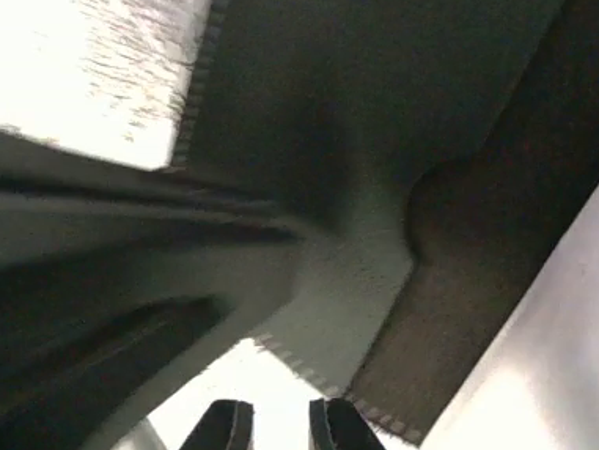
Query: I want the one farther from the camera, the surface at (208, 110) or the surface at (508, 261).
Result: The surface at (208, 110) is further away.
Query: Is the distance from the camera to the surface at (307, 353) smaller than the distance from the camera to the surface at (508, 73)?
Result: No.
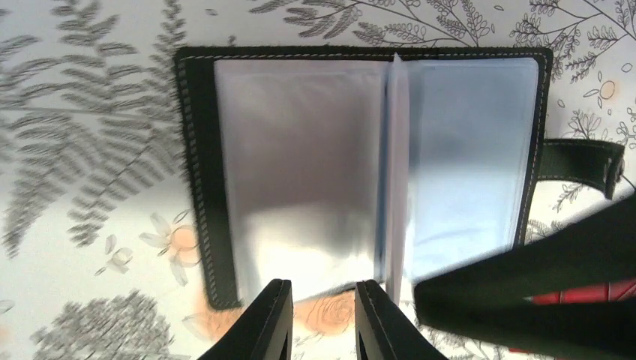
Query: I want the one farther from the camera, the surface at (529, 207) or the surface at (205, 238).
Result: The surface at (529, 207) is further away.
